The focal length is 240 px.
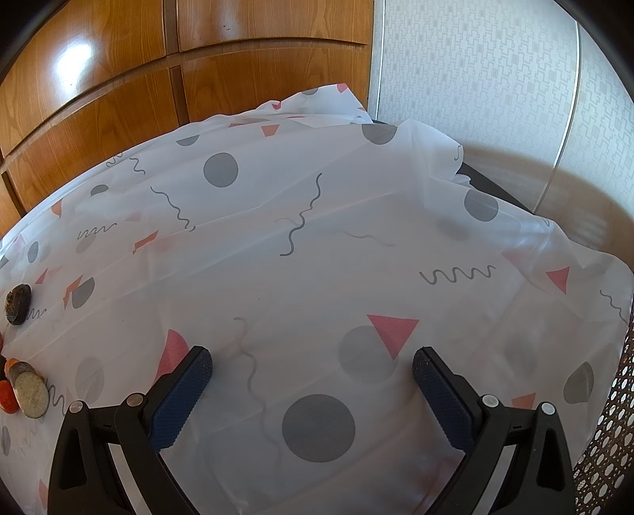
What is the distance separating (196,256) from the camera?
0.498 ft

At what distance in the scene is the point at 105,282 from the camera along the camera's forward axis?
13.7 centimetres

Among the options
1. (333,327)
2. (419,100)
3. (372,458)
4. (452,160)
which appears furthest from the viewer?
(419,100)

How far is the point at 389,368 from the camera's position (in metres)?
0.105

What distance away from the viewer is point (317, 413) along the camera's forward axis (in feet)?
0.303

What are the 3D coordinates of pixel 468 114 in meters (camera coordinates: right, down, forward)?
(0.261, -0.270, 0.275)

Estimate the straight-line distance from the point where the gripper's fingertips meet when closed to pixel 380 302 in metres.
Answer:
0.043

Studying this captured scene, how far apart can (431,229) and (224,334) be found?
16.2cm

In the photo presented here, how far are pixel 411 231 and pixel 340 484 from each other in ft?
0.538

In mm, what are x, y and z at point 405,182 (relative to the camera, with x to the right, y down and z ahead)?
(81, -80, 187)

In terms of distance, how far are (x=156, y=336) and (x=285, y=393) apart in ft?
0.259

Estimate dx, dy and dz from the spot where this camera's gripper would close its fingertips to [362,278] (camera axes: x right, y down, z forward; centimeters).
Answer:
(2.9, -3.5, 1.1)

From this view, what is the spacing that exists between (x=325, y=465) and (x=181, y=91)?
0.474 metres

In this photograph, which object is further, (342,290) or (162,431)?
(342,290)

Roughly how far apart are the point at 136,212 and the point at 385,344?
0.808 ft

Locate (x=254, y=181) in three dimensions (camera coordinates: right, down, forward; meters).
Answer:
(-0.047, -0.077, 0.185)

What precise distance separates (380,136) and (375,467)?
218 millimetres

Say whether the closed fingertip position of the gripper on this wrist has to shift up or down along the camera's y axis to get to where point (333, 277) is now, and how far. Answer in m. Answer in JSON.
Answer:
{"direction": "up", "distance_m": 0.036}

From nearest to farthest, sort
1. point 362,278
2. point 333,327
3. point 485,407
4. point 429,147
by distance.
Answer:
point 485,407 < point 333,327 < point 362,278 < point 429,147

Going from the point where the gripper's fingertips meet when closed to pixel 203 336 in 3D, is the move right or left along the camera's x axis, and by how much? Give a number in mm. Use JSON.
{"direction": "left", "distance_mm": 58}

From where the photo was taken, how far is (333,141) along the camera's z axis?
0.567ft

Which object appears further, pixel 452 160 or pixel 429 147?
pixel 452 160

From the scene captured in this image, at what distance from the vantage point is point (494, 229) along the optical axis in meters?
0.159

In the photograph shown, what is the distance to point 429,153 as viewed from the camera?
0.171m

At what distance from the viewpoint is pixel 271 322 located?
0.401 feet

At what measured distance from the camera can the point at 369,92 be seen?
422mm

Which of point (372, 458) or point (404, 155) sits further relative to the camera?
point (404, 155)
